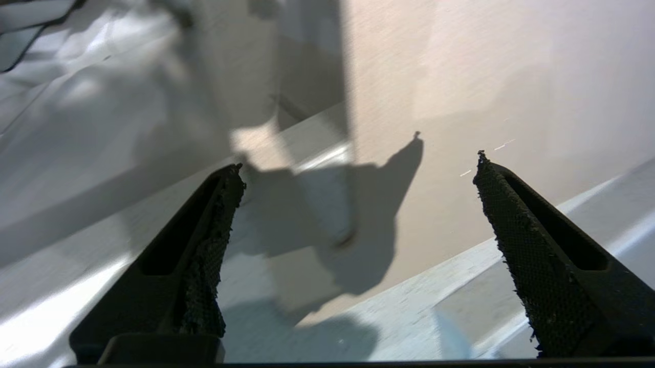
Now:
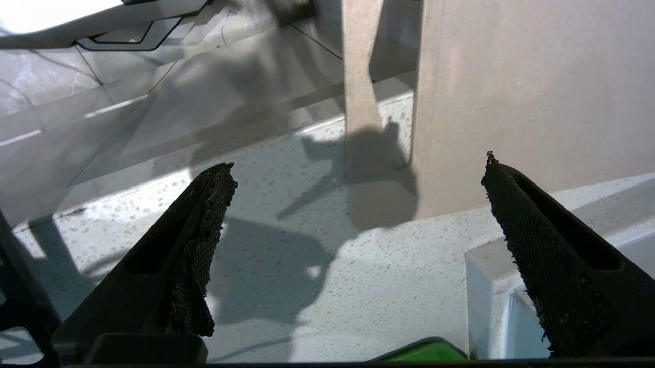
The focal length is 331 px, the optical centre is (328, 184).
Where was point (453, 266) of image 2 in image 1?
[421, 323]
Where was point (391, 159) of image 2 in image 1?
[330, 234]
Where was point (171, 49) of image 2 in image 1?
[41, 65]
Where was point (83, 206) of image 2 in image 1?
out of view
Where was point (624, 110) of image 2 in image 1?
[593, 122]
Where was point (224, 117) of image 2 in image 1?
[93, 176]
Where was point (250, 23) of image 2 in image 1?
[144, 27]
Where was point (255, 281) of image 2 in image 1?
out of view
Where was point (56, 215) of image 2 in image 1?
out of view
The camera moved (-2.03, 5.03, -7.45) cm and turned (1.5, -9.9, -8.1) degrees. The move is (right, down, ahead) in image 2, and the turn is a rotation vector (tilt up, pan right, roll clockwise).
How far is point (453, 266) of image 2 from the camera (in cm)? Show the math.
Same point in image 1: (421, 323)
Lens distortion: small
Corrected for the turn = (421, 323) rotated by (-1.5, 9.9, 8.1) degrees = (465, 359)
Parallax in y = 359 - 266 = 93 px
Pixels from centre = 359 - 184 = 175 px
Depth = (focal length × move down - pixels from centre × move ahead) / parallax = (331 × 5.03 - 175 × (-7.45)) / 93 = (1664.93 - (-1303.75)) / 93 = 2968.68 / 93 = 31.9 cm
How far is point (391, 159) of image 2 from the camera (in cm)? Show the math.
Same point in image 1: (330, 234)
Lens distortion: small
Corrected for the turn = (330, 234) rotated by (-1.5, 9.9, 8.1) degrees = (380, 248)
Parallax in y = 248 - 159 = 89 px
Pixels from centre = 248 - 184 = 64 px
Depth = (focal length × move down - pixels from centre × move ahead) / parallax = (331 × 5.03 - 64 × (-7.45)) / 89 = (1664.93 - (-476.8)) / 89 = 2141.73 / 89 = 24.1 cm
